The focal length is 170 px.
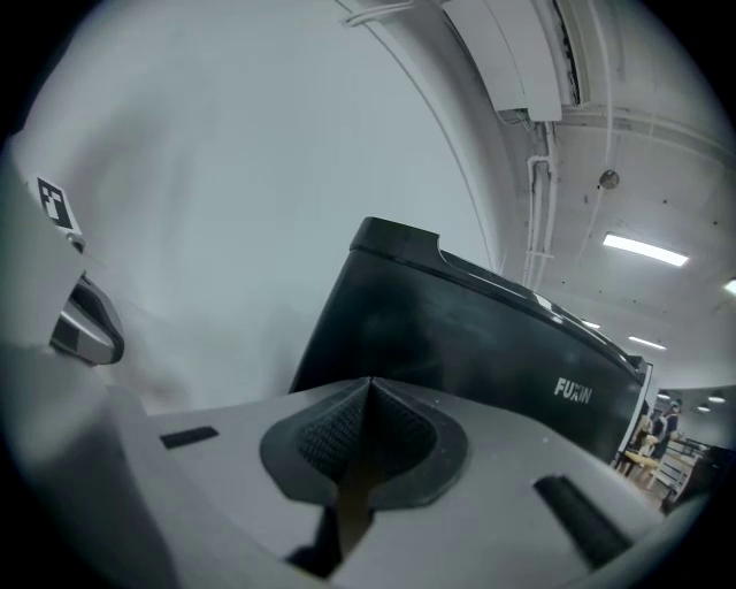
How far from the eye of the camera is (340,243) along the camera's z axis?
1.598 ft

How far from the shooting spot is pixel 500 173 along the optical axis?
61.74 inches

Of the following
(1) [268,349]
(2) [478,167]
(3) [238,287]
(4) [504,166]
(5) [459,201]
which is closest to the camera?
(3) [238,287]

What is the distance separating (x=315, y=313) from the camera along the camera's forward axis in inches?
18.80

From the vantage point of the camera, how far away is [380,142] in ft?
1.600

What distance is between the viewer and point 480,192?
1176mm

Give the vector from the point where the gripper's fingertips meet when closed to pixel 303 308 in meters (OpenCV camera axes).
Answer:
(-0.177, -0.009, 0.342)

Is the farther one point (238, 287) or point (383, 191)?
point (383, 191)

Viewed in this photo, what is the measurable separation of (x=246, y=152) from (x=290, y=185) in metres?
0.129

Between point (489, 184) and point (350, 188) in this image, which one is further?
point (489, 184)

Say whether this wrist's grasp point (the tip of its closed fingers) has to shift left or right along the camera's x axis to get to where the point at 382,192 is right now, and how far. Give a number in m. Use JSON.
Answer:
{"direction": "right", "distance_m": 0.045}

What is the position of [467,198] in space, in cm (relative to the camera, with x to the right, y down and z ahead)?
(65.4, -64.0, 100.8)

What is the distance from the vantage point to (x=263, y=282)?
0.369 meters

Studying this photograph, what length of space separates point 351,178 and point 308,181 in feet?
0.448

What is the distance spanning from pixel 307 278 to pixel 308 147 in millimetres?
348

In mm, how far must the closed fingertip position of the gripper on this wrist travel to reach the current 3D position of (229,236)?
391

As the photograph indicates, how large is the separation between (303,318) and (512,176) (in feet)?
9.867

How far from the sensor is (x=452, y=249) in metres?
0.984

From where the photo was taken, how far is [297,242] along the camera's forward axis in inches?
15.89

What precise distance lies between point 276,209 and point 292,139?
0.190 meters

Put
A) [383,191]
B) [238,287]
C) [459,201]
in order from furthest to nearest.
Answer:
1. [459,201]
2. [383,191]
3. [238,287]

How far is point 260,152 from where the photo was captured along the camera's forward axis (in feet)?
0.948

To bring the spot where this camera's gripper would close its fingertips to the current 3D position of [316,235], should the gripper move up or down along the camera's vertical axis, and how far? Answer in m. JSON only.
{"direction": "up", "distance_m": 0.204}

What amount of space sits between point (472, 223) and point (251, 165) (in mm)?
1343

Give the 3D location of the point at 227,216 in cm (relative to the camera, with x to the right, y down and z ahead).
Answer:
(-30.3, -15.9, 28.5)

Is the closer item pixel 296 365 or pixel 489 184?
pixel 296 365

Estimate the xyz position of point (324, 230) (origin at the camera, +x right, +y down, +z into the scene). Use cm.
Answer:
(-12.5, -16.7, 44.6)
